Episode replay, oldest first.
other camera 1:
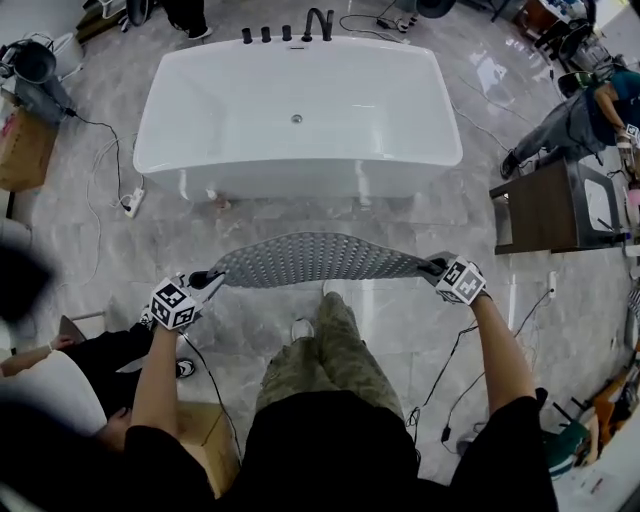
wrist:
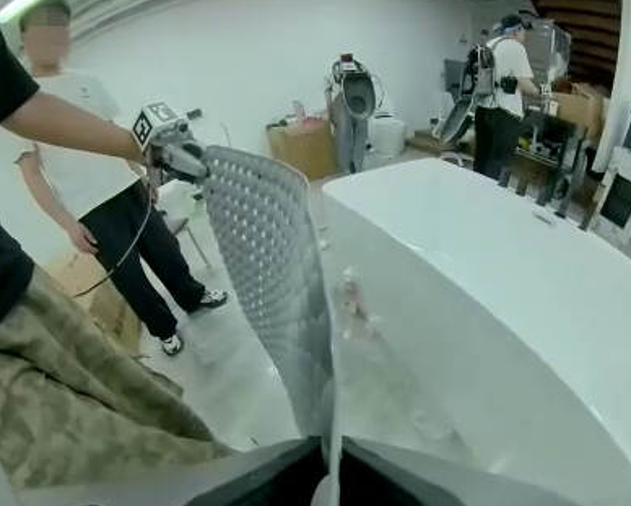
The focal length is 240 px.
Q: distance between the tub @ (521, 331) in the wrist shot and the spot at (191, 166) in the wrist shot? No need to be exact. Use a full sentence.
The spot at (191, 166) in the wrist shot lies at a distance from the tub @ (521, 331) in the wrist shot of about 744 millimeters.

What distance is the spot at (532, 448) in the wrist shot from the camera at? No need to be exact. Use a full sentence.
The image puts the spot at (532, 448) in the wrist shot at a depth of 358 millimeters.

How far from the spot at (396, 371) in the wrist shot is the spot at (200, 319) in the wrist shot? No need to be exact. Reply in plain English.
Straight-line distance, the spot at (200, 319) in the wrist shot to the spot at (396, 371) in the wrist shot: 1168 millimeters.

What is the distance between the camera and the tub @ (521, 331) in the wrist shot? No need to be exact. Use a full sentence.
The image puts the tub @ (521, 331) in the wrist shot at a depth of 406 millimeters.

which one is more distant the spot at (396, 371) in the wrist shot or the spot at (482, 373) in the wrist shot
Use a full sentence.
Between the spot at (482, 373) in the wrist shot and the spot at (396, 371) in the wrist shot, the one that lies farther from the camera is the spot at (396, 371) in the wrist shot.

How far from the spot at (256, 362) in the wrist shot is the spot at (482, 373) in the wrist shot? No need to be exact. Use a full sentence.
Going straight from the spot at (482, 373) in the wrist shot to the spot at (256, 362) in the wrist shot covers 956 millimeters.

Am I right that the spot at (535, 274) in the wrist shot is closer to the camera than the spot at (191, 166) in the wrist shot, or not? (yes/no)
no

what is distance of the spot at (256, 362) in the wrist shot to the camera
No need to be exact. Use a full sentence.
Looking through the camera, the spot at (256, 362) in the wrist shot is about 1084 millimeters away.

